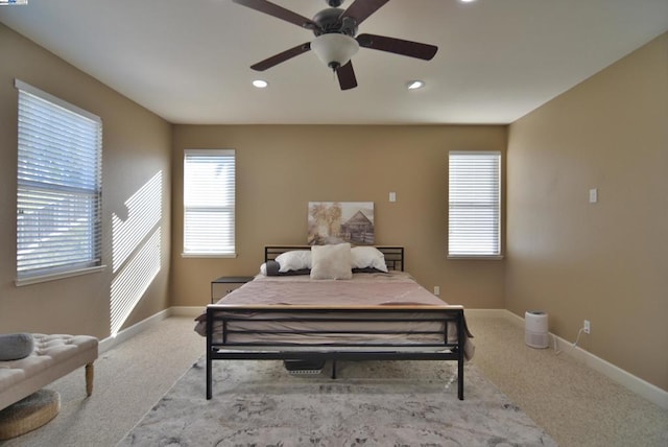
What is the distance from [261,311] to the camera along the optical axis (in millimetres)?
2248

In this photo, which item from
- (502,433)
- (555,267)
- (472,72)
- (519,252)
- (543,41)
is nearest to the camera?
(502,433)

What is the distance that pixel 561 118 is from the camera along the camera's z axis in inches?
130

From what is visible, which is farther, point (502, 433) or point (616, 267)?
point (616, 267)

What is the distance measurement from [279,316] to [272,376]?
681 mm

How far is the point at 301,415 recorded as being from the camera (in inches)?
82.8

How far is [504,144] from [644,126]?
199 cm

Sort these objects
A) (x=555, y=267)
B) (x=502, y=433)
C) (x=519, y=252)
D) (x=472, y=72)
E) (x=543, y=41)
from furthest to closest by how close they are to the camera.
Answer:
1. (x=519, y=252)
2. (x=555, y=267)
3. (x=472, y=72)
4. (x=543, y=41)
5. (x=502, y=433)

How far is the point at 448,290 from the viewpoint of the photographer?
4363 millimetres

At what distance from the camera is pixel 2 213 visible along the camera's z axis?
2230 millimetres

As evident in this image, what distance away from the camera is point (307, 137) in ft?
14.3

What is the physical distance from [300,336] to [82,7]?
2.53m

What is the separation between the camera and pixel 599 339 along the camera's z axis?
2805 millimetres

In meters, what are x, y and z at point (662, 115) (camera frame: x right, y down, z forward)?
(2.31, -0.76, 2.28)

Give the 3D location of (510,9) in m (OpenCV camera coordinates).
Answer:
(1.10, -1.32, 2.01)

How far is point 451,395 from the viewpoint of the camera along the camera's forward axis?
2.34 meters

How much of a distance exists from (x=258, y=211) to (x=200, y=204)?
2.62 feet

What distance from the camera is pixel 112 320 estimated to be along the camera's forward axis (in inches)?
129

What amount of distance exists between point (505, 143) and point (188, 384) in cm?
454

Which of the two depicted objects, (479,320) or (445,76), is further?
(479,320)

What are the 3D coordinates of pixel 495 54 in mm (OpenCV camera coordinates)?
(1262, -1319, 2535)

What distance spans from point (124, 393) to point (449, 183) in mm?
4100

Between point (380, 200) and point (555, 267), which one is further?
point (380, 200)
